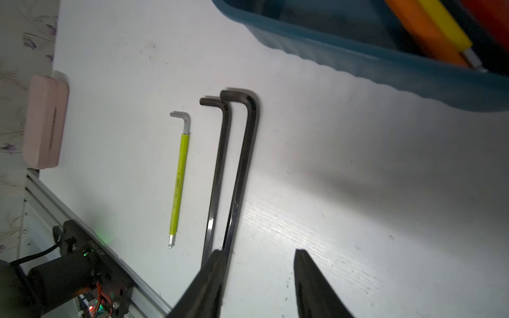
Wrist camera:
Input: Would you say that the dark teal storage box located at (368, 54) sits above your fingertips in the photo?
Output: yes
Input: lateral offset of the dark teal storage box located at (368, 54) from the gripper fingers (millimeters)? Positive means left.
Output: -60
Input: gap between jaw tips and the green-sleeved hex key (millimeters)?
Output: 186
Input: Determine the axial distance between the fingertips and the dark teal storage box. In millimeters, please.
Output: 46
